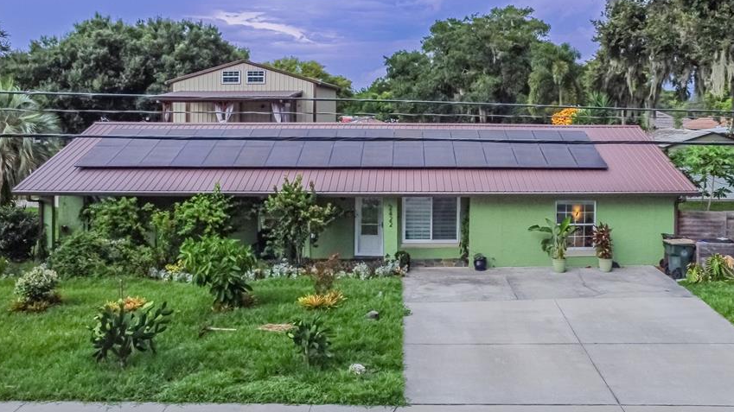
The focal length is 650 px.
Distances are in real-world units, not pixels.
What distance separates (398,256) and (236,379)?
7744mm

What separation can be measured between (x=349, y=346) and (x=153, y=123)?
1288cm

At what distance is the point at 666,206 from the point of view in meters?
16.1

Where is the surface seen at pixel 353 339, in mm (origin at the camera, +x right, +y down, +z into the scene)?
(-215, 2063, 10098)

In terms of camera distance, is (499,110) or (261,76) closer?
(261,76)

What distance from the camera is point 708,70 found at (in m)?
22.8

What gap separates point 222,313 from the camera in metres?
11.6

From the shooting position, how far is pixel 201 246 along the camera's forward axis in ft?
38.9

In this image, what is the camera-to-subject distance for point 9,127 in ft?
57.5

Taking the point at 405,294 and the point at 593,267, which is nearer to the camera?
the point at 405,294

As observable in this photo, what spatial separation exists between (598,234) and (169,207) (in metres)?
10.7

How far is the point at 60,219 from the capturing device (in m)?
16.8

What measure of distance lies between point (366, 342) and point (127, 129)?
12.5m

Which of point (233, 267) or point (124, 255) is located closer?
point (233, 267)

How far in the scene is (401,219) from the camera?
54.5ft

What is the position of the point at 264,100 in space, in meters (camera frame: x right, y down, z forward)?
(-4.83, -4.95, 30.40)

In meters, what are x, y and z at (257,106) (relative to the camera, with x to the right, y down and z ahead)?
(-5.34, -4.83, 31.48)

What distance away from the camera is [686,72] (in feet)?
78.3

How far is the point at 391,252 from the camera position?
52.5 ft

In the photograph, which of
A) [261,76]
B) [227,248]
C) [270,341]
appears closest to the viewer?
[270,341]

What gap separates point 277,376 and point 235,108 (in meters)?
24.1

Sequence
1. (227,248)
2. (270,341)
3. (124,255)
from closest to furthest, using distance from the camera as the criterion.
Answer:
(270,341) < (227,248) < (124,255)

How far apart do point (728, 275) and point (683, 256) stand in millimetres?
968
